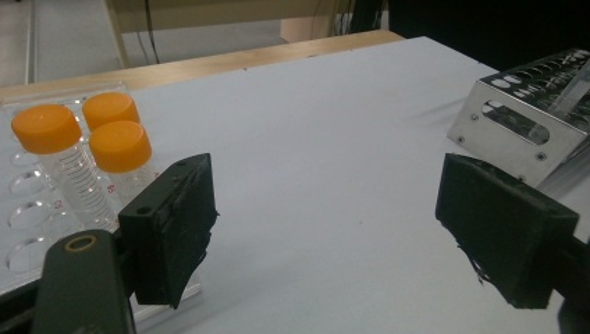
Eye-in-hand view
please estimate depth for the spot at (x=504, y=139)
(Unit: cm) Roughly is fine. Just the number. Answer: 30
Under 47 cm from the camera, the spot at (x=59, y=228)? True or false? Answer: True.
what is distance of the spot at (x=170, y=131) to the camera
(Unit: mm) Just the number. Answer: 314
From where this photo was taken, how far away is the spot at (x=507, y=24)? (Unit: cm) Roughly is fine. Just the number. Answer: 95
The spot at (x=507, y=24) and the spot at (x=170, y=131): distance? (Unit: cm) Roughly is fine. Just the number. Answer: 110
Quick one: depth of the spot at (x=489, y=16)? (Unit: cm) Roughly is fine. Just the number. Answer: 99
